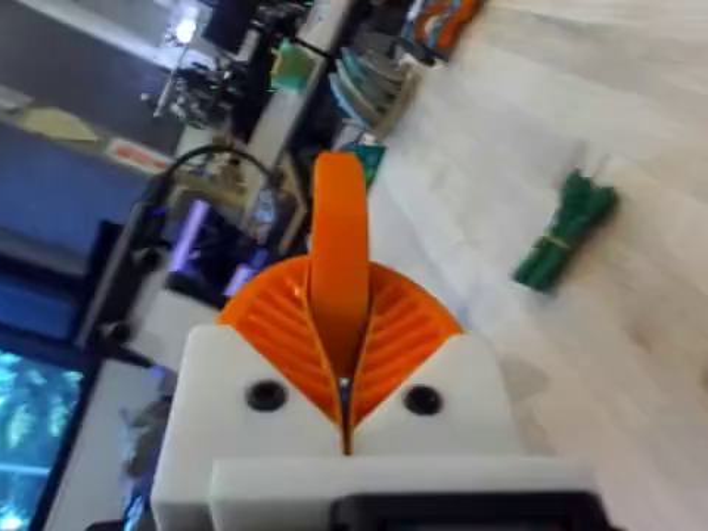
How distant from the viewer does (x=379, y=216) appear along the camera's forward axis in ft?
2.660

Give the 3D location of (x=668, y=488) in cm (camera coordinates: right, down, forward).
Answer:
(17.0, 12.1, 29.8)

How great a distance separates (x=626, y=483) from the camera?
12.64 inches

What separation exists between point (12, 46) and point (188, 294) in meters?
3.660

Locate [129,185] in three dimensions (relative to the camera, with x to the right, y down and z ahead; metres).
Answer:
(-1.433, -0.513, 3.381)

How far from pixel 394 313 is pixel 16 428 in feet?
10.625

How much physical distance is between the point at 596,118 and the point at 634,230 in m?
0.124

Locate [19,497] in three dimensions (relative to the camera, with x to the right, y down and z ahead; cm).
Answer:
(-168.1, 117.1, 267.4)

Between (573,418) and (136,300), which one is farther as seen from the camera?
(136,300)

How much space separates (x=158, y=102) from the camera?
3.481 m

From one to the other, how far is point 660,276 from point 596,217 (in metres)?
0.071

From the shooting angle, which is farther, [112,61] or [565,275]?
[112,61]

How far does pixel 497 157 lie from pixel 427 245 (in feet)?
0.433

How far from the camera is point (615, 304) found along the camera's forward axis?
371 millimetres

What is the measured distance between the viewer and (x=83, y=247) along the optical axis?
10.576 feet

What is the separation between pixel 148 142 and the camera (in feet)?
11.376

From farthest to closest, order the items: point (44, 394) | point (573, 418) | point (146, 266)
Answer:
point (44, 394) → point (146, 266) → point (573, 418)

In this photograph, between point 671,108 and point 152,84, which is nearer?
point 671,108

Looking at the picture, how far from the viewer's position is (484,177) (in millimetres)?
577

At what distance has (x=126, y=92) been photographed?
3.459m

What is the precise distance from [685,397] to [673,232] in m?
0.106

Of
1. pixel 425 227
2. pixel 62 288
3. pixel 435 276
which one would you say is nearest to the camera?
pixel 435 276

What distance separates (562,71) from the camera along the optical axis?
1.695 feet
